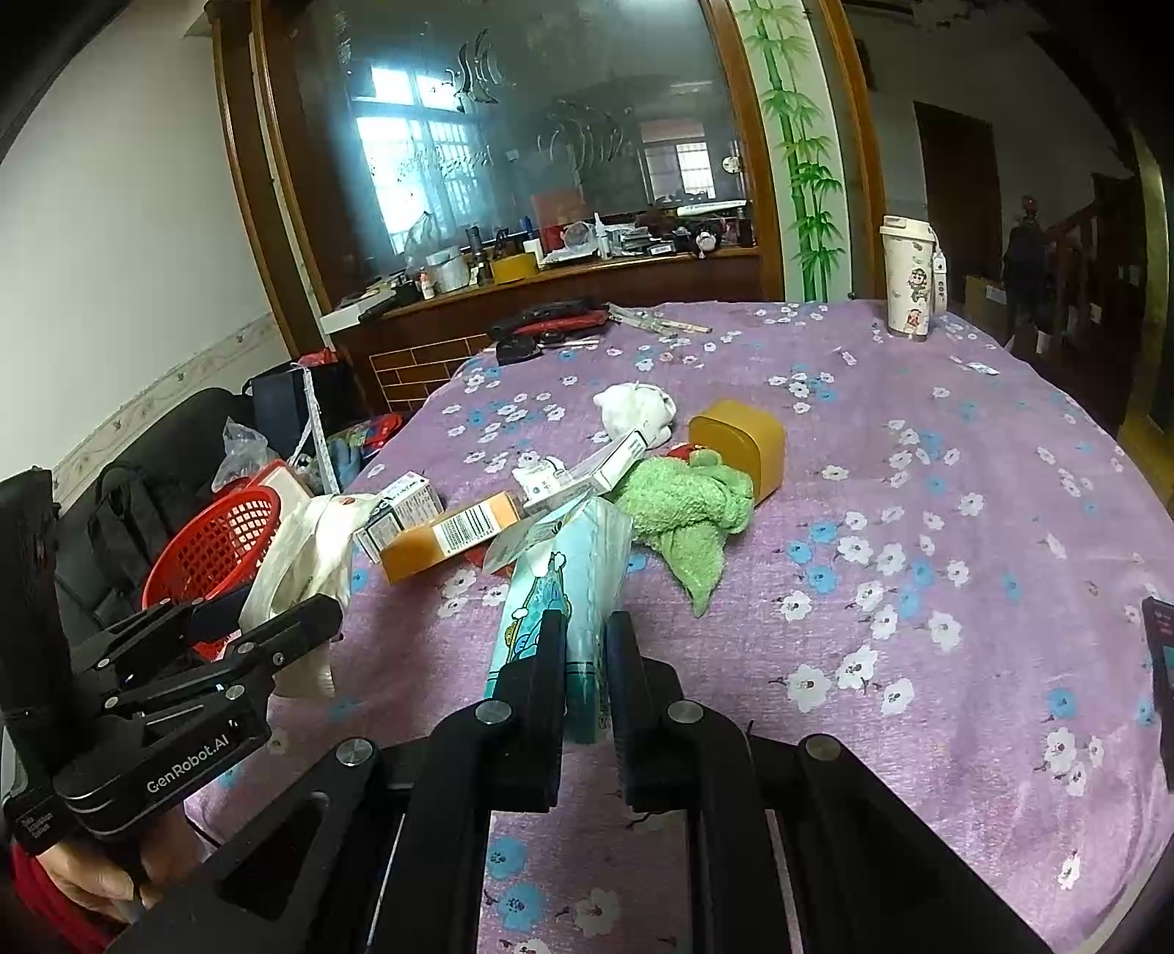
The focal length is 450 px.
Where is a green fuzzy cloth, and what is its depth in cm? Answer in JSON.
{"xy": [682, 508], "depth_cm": 23.9}
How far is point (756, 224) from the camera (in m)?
0.743
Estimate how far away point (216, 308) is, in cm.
112.4
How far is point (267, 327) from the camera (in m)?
1.359
